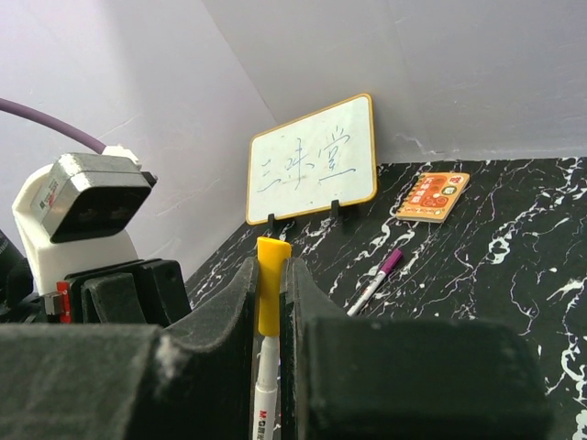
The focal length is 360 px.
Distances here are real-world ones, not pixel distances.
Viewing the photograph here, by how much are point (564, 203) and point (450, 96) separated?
23.2cm

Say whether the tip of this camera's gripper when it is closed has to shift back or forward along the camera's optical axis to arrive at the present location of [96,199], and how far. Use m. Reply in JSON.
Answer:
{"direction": "forward", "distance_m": 0.021}

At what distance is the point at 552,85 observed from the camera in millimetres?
454

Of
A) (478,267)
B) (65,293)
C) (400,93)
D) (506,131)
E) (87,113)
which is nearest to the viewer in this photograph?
(65,293)

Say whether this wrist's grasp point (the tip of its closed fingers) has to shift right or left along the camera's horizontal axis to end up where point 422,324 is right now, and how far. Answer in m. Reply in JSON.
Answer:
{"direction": "right", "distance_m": 0.021}

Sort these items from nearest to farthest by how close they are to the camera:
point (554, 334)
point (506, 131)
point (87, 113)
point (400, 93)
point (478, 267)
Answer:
point (554, 334) → point (478, 267) → point (506, 131) → point (400, 93) → point (87, 113)

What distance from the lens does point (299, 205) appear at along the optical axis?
68.9cm

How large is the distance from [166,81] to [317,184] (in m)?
0.388

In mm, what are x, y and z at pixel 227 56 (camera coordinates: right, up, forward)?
(-153, 380, 817)

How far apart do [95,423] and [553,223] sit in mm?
496

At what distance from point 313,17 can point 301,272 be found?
2.079ft

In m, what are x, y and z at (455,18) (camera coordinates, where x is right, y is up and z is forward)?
(0.217, 0.275, 0.479)

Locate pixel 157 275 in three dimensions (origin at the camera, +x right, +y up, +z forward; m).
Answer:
(-0.075, -0.029, 0.197)

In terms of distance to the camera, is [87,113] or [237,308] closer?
[237,308]

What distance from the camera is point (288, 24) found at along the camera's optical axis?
26.58 inches

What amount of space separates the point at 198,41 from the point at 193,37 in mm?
14

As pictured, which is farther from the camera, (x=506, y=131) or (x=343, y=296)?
(x=506, y=131)

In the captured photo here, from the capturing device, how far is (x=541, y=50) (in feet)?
1.439

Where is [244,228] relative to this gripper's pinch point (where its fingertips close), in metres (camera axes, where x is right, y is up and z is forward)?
(-0.106, 0.005, 0.680)

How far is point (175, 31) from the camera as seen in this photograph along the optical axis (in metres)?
0.746

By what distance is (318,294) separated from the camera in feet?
0.328

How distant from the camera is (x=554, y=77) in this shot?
1.466 feet

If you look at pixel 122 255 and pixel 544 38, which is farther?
pixel 544 38

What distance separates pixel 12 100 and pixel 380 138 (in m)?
0.656

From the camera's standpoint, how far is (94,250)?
193 millimetres

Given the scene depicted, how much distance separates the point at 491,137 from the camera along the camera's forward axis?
554mm

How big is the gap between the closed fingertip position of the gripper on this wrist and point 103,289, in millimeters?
84
